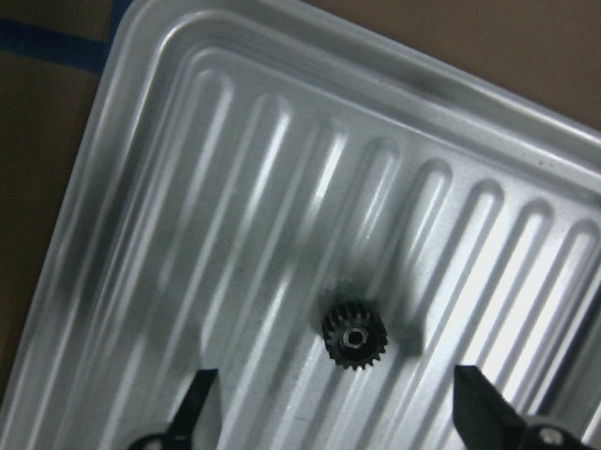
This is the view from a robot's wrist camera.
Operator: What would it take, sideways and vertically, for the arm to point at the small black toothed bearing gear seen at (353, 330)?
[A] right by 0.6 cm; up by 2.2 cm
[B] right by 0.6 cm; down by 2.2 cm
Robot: [A] right by 0.6 cm; up by 2.2 cm
